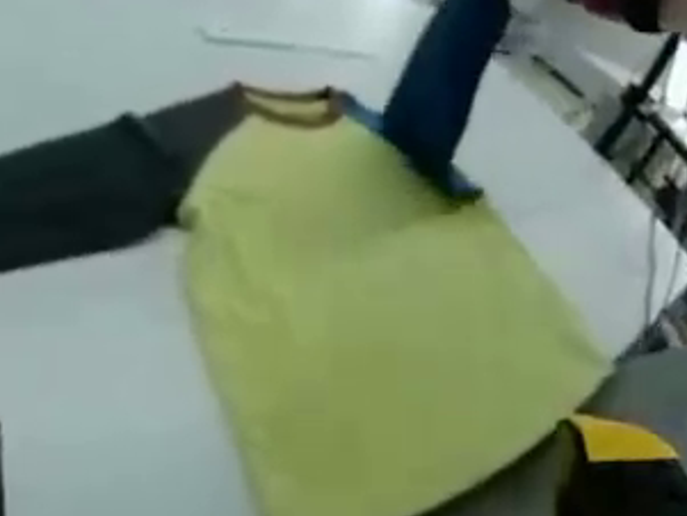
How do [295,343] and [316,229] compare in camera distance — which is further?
[316,229]

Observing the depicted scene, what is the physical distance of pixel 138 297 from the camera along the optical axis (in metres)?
0.291

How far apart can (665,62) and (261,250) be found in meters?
1.082

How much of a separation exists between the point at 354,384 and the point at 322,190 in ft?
0.629

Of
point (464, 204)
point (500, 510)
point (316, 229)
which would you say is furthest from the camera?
point (464, 204)

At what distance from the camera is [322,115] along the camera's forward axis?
1.740 ft

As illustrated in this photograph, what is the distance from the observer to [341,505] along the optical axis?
0.825ft

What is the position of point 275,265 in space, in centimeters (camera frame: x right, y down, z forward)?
(-5.0, 0.6, 35.4)

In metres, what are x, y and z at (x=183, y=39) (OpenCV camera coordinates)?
(-0.200, -0.280, 0.552)

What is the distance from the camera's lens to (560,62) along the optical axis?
466.4cm

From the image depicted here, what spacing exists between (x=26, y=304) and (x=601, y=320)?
1.767ft

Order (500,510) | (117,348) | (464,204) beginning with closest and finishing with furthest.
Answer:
(117,348) → (500,510) → (464,204)

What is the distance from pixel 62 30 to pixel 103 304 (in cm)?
40.6

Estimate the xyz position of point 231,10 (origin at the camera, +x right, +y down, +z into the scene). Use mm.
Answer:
(-168, -391, 678)

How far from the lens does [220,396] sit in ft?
0.885

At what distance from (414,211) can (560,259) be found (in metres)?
0.205

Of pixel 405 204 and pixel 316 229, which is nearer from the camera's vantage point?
pixel 316 229

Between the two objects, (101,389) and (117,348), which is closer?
(101,389)

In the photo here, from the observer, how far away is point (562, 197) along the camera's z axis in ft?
2.153

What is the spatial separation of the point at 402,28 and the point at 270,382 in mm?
880

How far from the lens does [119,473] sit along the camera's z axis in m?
0.214

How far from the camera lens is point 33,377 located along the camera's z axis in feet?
0.735

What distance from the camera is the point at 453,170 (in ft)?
1.778
